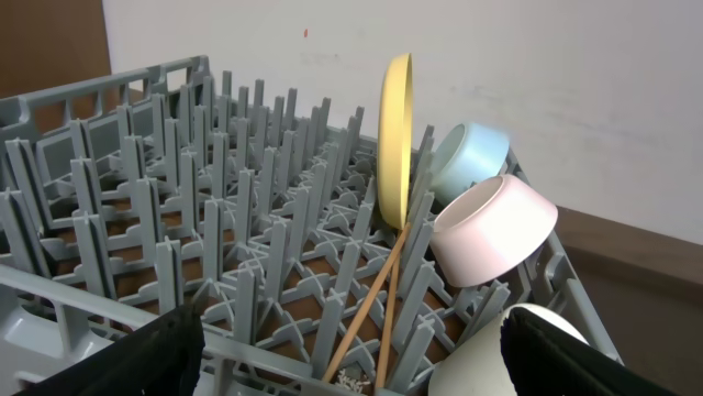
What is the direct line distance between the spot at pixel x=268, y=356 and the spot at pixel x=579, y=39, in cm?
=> 56.5 cm.
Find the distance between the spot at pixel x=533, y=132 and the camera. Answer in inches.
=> 21.9 in.
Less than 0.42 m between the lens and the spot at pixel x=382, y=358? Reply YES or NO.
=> YES.
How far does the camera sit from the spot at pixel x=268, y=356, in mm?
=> 157 mm.
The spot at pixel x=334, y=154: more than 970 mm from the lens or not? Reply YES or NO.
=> NO.
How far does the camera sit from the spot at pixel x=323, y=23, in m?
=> 0.543 m.
